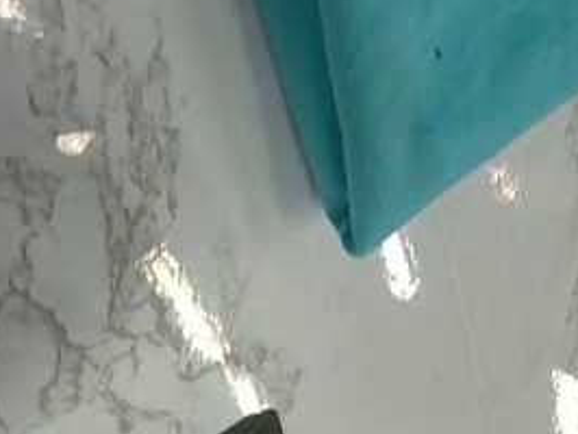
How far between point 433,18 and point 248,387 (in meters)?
0.091

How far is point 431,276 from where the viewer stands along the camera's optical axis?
229mm

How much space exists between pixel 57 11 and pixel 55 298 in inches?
1.90

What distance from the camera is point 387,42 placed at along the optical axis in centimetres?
15.9

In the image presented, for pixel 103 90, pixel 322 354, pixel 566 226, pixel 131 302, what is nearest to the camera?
pixel 103 90

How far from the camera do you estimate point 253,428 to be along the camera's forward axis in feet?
0.431

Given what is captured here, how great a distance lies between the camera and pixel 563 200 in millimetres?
262

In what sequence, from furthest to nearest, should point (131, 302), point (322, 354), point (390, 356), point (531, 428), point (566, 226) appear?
1. point (531, 428)
2. point (566, 226)
3. point (390, 356)
4. point (322, 354)
5. point (131, 302)

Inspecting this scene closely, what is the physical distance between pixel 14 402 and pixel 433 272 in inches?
4.47

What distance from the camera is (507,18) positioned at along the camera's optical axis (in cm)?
18.0

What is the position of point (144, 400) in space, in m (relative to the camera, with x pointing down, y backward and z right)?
(0.038, -0.178, -0.029)

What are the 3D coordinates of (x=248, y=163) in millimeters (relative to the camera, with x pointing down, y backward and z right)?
(-10, -170, -7)

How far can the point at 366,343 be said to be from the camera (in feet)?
0.727

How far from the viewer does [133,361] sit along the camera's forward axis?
0.172 meters

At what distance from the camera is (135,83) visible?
14.8 cm

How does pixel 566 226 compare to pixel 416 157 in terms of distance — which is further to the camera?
pixel 566 226

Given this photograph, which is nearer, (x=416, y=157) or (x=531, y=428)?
(x=416, y=157)

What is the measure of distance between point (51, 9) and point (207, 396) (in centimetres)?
9.0

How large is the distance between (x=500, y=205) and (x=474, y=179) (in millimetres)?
19

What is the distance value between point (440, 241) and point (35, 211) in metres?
0.112

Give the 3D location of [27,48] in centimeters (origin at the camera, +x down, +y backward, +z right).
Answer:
(-2.4, -13.4, -3.6)

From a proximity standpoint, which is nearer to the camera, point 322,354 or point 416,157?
point 416,157

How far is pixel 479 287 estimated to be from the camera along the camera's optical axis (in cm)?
24.9
